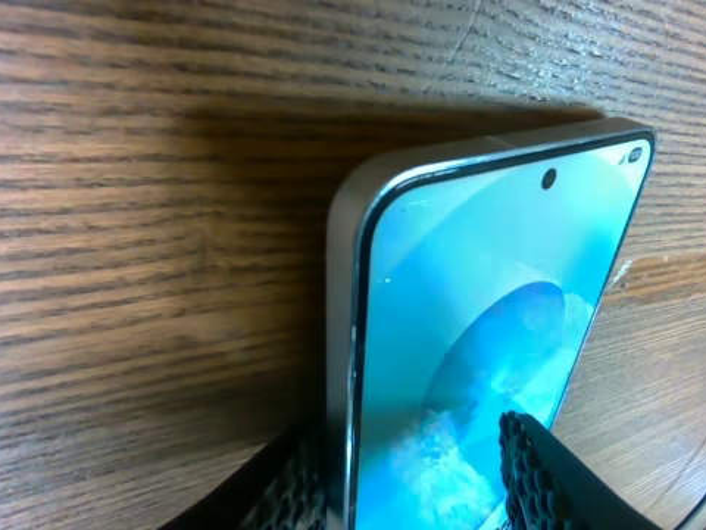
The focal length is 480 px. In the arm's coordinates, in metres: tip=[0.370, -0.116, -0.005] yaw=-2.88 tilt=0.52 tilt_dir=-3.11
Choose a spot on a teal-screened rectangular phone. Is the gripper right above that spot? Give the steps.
Teal-screened rectangular phone: pixel (494, 352)
Spot straight below the gripper: (416, 434)
Offset right in the image ≈ 0.017 m
Offset up in the image ≈ 0.015 m
Image right, in the arm's axes = (cos(yaw), sin(yaw)) = (cos(-2.88), sin(-2.88)) = (-0.966, -0.259)
Image up, in the arm's axes = (-sin(yaw), cos(yaw)) = (0.259, -0.966)
Move = offset right × image right + offset up × image up = 0.017 × (-0.966, -0.259) + 0.015 × (0.259, -0.966) = (-0.013, -0.019) m
Target = tip + move = (0.370, -0.116) + (-0.013, -0.019) = (0.357, -0.135) m
Length of the move = √((-0.013)² + (-0.019)²) = 0.023 m
Lined up (within 0.02 m)? 0.023 ≥ 0.02, so no
